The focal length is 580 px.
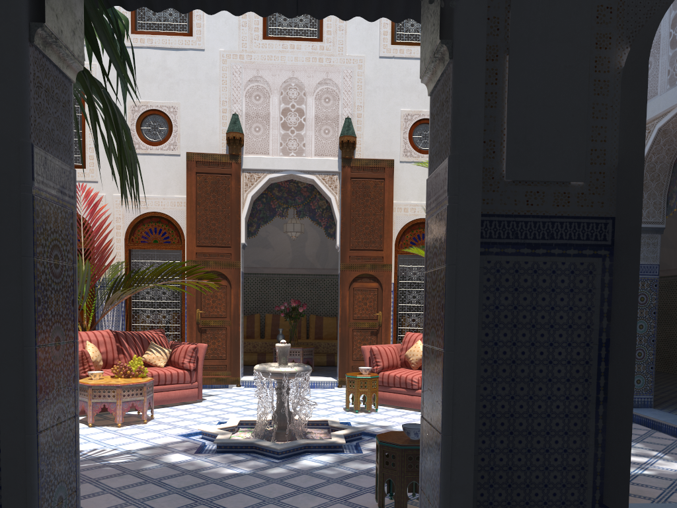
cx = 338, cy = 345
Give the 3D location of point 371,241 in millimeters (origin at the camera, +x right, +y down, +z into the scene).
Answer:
(366, -1138, 6354)

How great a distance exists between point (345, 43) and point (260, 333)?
400 centimetres

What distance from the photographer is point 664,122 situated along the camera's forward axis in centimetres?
435

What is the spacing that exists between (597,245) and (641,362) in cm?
347

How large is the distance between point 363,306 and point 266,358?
7.08 feet

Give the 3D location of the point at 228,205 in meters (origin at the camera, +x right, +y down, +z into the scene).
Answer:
(-1.18, -1.51, 6.23)

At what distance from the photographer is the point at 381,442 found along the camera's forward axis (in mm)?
2511

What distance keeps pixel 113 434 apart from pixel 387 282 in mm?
3422

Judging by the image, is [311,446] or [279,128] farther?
[279,128]

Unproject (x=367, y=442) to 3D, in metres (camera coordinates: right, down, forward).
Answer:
(0.19, 0.65, 3.89)

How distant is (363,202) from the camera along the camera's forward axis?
632cm

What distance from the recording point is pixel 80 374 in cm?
460

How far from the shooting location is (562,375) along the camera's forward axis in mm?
1872

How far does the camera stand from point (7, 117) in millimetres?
1455

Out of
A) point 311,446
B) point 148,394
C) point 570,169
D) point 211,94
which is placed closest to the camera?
point 570,169

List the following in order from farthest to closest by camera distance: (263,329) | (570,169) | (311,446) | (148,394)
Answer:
(263,329) > (148,394) > (311,446) > (570,169)

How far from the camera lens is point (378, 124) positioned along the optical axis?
20.8 feet

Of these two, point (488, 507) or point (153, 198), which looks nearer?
point (488, 507)

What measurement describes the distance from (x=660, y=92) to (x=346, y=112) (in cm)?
311

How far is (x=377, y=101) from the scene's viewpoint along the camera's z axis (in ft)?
20.8

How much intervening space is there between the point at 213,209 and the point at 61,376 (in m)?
4.83

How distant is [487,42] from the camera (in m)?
1.79
